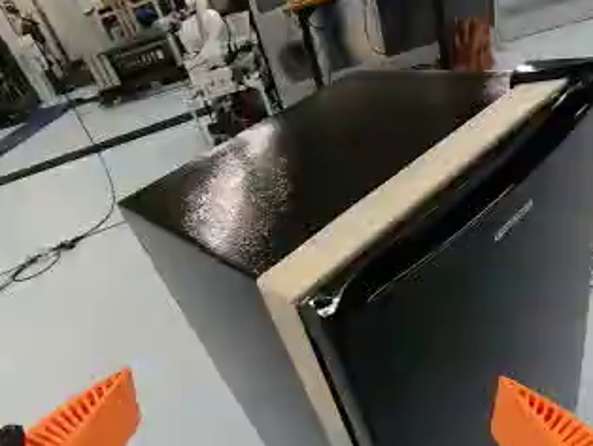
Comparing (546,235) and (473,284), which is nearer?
(473,284)

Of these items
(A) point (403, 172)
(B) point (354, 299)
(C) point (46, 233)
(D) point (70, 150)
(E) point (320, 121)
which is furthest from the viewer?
(D) point (70, 150)

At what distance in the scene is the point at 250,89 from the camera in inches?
123.09

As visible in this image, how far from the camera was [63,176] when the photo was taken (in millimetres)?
4044

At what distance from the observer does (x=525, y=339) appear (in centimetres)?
53.0

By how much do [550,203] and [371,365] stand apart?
28.1 centimetres

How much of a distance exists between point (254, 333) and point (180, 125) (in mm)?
4162

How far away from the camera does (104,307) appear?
1986mm

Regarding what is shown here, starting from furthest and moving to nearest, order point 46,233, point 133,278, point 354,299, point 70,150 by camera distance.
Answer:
point 70,150, point 46,233, point 133,278, point 354,299

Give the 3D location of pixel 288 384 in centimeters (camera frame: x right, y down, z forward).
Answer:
(-0.9, 17.5, 47.0)

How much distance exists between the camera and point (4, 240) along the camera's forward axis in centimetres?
312.9

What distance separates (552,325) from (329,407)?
14.14 inches

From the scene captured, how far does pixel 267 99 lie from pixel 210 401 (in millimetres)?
2266

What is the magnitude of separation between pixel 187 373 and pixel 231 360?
0.925 metres

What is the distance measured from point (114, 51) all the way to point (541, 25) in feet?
14.972

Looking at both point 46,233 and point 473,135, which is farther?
point 46,233

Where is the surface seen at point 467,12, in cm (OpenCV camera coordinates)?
(128.5, -155.2, 354.5)

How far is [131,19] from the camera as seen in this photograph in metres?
6.668

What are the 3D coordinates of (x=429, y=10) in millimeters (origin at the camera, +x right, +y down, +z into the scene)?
(933, -1454, 3313)

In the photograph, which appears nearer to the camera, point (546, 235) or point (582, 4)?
point (546, 235)

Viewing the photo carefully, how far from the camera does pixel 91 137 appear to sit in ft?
16.347

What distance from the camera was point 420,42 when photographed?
3466 mm

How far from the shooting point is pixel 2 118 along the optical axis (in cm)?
667.8
